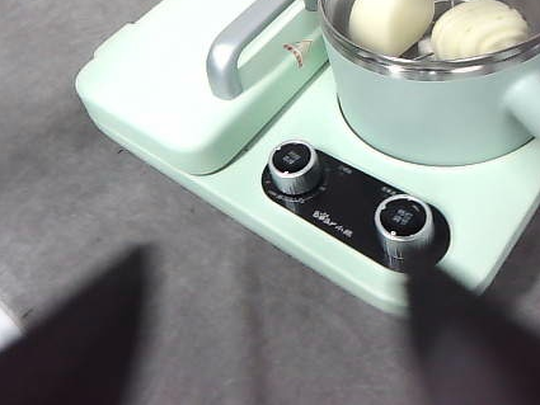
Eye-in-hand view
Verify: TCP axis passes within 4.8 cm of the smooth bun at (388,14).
no
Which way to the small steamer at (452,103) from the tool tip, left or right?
right
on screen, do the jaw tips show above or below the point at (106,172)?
below
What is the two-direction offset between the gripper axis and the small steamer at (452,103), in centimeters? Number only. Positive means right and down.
(10.3, 3.7)
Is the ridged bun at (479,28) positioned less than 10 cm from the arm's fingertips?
no
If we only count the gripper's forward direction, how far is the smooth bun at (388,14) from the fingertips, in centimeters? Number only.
27.8
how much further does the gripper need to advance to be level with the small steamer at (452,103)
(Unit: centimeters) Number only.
20.4
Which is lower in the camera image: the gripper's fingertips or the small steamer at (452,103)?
the gripper's fingertips
